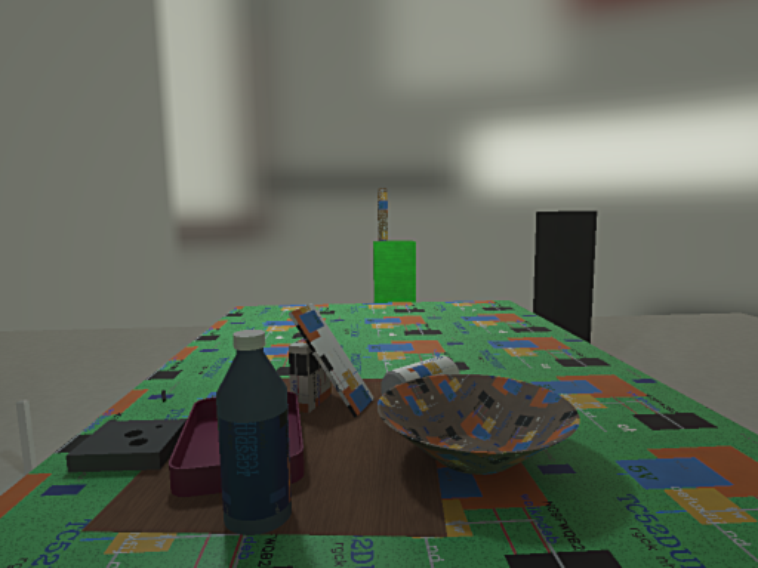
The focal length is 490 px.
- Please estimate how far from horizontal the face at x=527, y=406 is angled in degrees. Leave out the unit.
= 42
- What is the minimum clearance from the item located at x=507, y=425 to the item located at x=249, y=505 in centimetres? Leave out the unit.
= 11.5
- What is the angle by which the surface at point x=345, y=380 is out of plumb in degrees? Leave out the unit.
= 34
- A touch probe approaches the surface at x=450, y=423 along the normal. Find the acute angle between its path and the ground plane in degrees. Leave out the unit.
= 49
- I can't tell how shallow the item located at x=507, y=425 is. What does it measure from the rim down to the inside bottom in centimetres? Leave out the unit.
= 6.2
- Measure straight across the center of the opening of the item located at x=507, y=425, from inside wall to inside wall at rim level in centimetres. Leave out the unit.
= 23.6
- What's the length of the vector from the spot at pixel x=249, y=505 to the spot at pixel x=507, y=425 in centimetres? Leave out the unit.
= 35.2
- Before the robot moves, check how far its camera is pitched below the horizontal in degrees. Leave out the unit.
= 8
